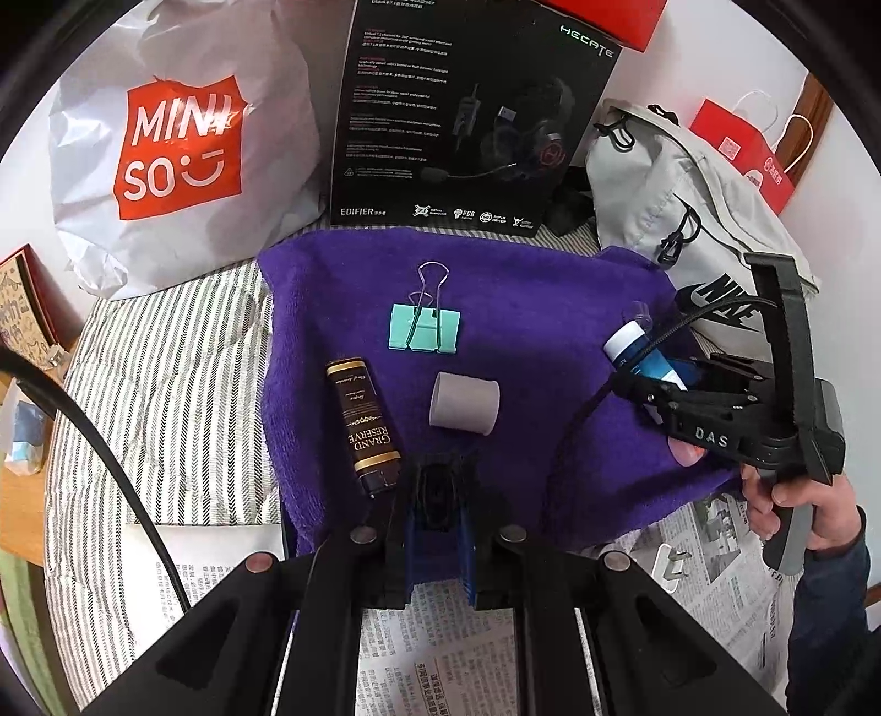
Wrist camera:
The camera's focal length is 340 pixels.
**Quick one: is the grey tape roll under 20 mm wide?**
no

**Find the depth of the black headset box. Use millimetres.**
about 200 mm

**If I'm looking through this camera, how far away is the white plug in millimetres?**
about 165 mm

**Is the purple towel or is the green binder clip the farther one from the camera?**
the purple towel

